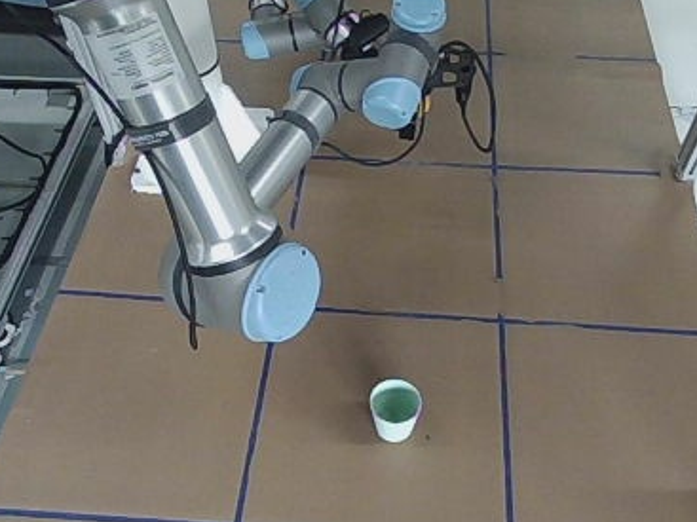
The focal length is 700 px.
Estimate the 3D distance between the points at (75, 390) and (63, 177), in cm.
163.7
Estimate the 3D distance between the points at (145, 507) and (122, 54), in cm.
66.0
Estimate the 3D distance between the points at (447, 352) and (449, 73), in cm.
45.6
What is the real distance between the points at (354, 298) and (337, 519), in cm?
40.9
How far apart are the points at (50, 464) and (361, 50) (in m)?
0.888
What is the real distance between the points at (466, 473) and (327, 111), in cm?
58.3
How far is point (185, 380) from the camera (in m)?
1.164
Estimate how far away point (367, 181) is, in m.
1.440
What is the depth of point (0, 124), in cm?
263.0
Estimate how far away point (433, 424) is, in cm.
112.2
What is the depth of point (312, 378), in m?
1.169
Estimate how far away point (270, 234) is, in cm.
77.7
